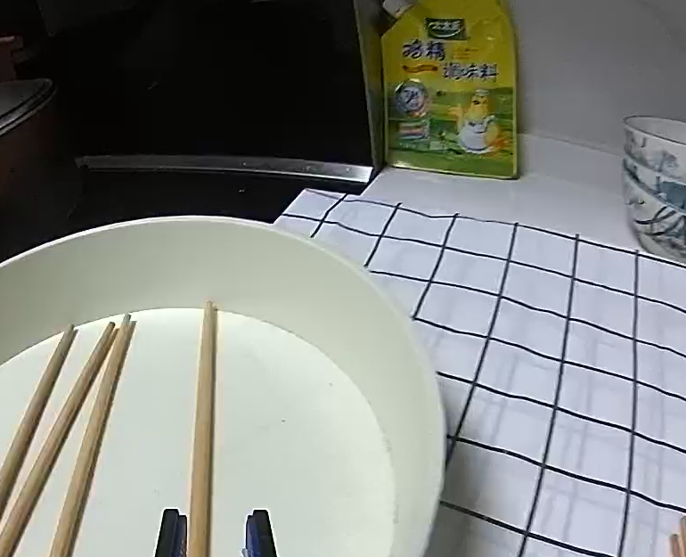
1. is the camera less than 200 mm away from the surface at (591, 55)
Nope.
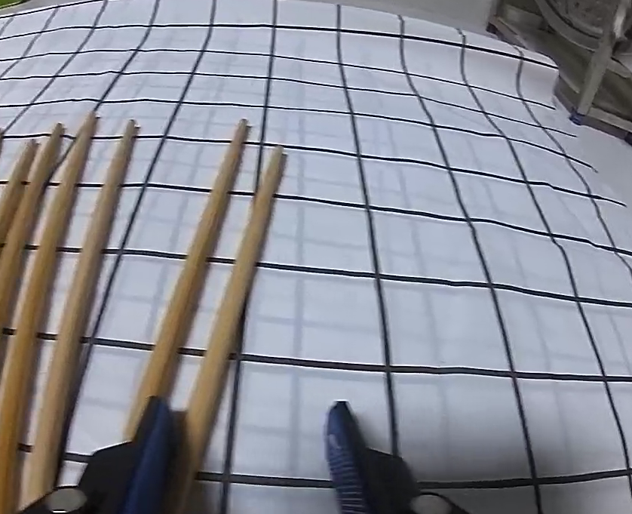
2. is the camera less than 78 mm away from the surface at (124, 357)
Nope.
